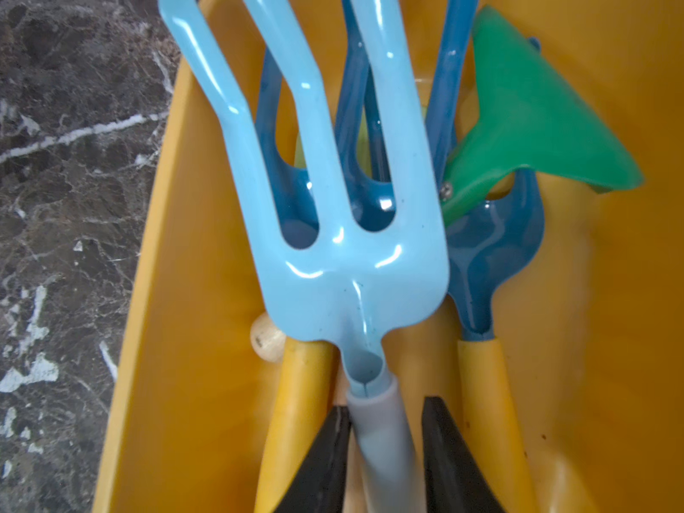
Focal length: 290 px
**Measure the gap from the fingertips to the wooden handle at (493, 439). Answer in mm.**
37

